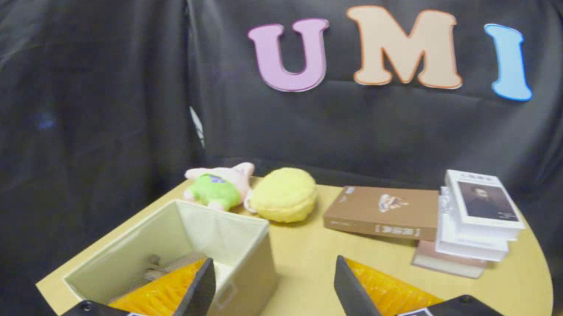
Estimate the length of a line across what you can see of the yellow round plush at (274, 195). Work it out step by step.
Actual size ≈ 15.7 cm
Opposite edges: (250, 195), (315, 195)
Size in pixels = 315 - 250 = 65 px
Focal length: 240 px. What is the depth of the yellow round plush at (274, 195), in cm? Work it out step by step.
Depth = focal length · actual size / size in pixels = 240 · 15.7 / 65 = 58.0 cm
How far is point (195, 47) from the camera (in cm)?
88.8
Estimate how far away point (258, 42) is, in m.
0.81
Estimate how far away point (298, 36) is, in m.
0.74
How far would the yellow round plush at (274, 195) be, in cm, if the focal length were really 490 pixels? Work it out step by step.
Depth = focal length · actual size / size in pixels = 490 · 15.7 / 65 = 118.4 cm
